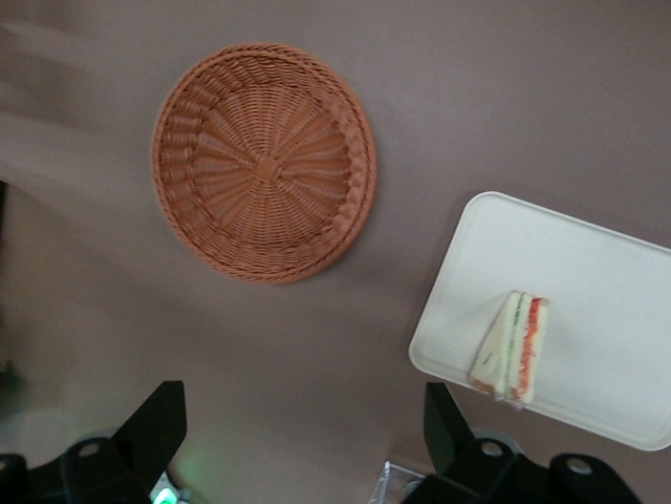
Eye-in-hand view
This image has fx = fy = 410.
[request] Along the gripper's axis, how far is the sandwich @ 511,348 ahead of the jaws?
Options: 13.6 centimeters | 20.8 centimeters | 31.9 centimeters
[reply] 31.9 centimeters
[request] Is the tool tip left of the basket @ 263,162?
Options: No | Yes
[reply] No
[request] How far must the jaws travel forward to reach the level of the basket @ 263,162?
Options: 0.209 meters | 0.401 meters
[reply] 0.401 meters
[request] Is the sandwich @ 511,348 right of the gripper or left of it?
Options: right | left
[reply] right
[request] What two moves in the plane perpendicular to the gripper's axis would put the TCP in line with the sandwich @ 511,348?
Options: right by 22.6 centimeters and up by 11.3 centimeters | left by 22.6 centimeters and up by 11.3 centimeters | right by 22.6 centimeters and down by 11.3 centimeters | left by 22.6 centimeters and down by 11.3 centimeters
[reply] right by 22.6 centimeters and down by 11.3 centimeters
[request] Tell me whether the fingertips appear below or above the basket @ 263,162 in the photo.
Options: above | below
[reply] below
